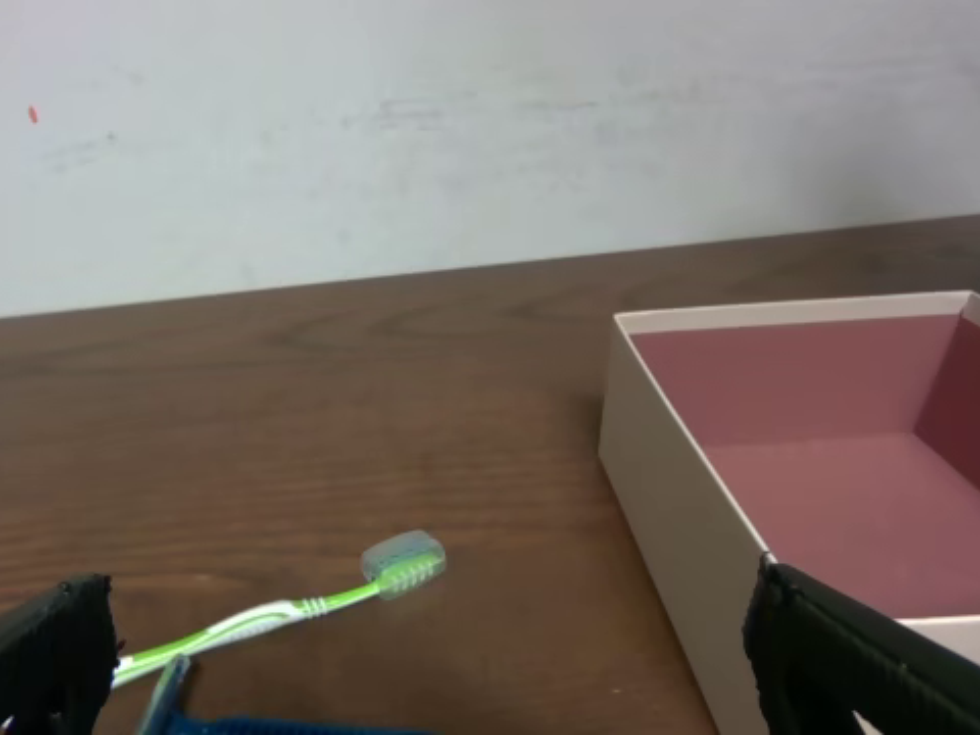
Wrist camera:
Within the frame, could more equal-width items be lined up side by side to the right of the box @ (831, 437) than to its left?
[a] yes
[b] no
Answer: b
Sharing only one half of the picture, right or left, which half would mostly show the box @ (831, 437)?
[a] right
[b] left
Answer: a
